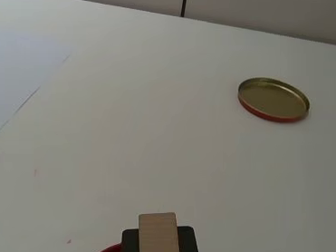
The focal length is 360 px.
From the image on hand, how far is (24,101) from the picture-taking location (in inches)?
11.94

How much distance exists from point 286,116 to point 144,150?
0.465ft

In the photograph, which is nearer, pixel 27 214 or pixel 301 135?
pixel 27 214

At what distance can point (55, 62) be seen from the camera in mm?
356

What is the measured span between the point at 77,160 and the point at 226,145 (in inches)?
4.75

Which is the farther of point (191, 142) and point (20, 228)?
point (191, 142)

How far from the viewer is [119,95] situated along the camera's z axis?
32.8 centimetres

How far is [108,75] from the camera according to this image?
349 millimetres

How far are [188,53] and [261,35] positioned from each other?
0.118 metres

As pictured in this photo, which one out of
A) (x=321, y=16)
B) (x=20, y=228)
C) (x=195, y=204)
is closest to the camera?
(x=20, y=228)

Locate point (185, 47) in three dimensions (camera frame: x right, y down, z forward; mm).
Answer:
(19, -88, 411)

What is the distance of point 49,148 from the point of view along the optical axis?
0.265 meters

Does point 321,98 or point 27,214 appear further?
point 321,98

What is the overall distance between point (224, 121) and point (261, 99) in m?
0.054

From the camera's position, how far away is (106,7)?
467mm

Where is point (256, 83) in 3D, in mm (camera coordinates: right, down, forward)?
(87, -41, 362)

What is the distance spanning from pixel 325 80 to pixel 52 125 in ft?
0.953

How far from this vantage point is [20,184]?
0.235 meters

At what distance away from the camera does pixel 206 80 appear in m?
0.366

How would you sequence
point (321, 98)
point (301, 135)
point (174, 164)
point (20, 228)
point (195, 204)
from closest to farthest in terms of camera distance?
point (20, 228)
point (195, 204)
point (174, 164)
point (301, 135)
point (321, 98)

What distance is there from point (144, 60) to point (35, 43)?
117 millimetres

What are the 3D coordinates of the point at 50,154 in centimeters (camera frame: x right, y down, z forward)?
(-8.8, 2.1, 26.0)

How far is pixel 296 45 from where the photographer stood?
450mm
